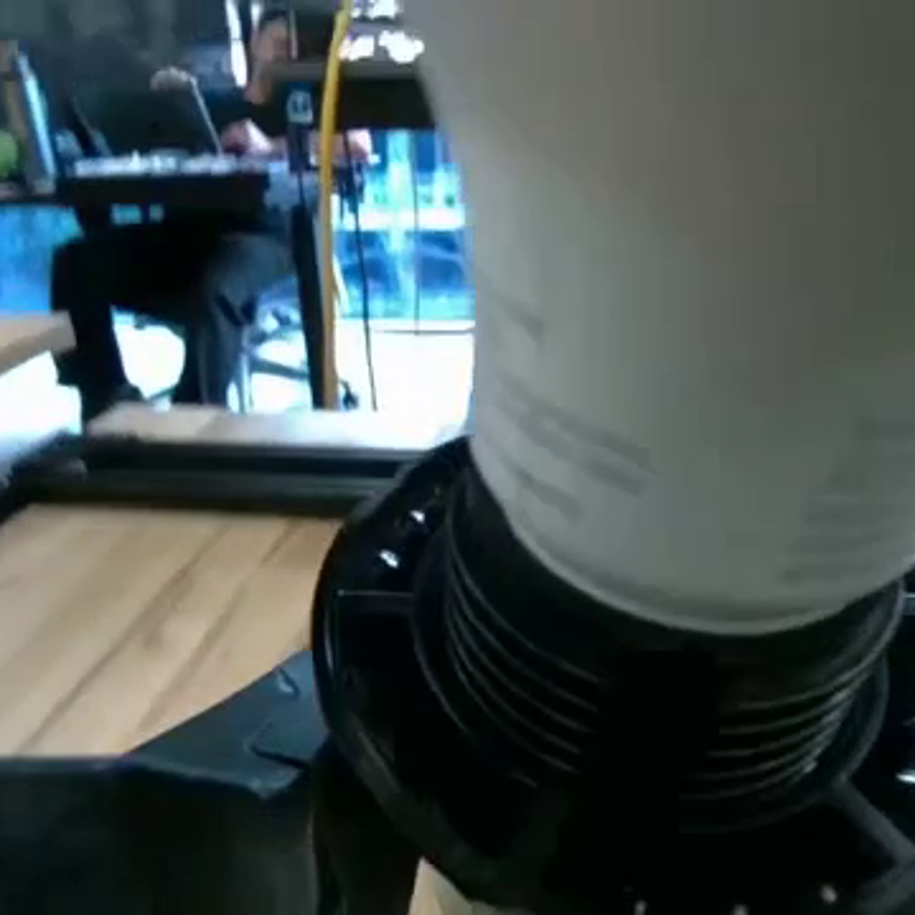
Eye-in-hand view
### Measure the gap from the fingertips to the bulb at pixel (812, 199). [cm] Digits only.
7.2

